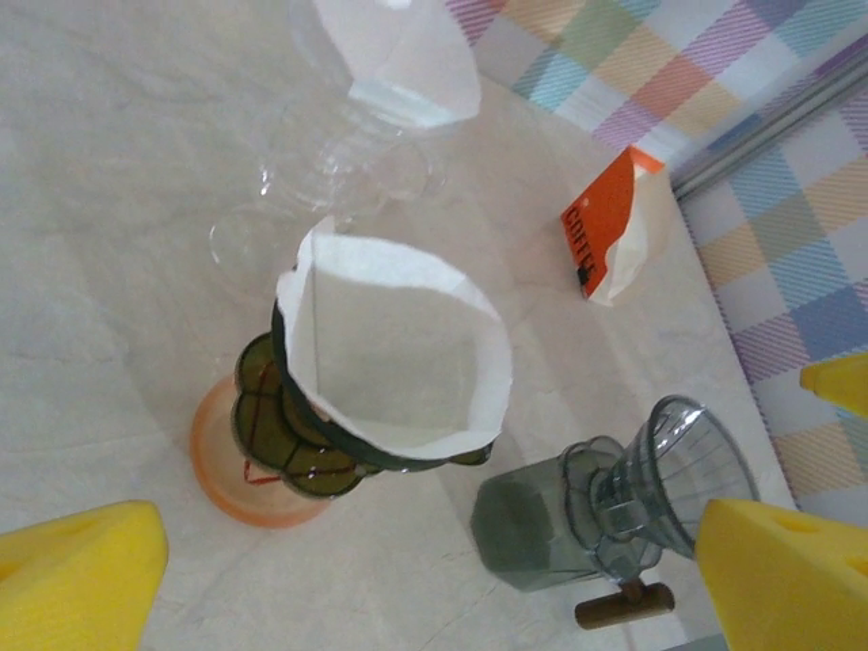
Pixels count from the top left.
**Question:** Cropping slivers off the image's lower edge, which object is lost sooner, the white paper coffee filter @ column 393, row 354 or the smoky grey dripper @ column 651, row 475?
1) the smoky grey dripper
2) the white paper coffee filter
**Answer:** 1)

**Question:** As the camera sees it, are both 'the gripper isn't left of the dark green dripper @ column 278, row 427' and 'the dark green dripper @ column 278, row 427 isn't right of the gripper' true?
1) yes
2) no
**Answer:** 1)

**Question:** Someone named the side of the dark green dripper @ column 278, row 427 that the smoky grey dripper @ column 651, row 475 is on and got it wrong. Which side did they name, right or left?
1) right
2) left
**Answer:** 2)

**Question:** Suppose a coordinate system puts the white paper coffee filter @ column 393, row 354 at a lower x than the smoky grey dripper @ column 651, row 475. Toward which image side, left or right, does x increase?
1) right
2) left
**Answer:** 1)

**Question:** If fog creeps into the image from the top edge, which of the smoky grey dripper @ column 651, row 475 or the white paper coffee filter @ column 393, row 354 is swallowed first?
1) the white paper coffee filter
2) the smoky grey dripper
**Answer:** 1)

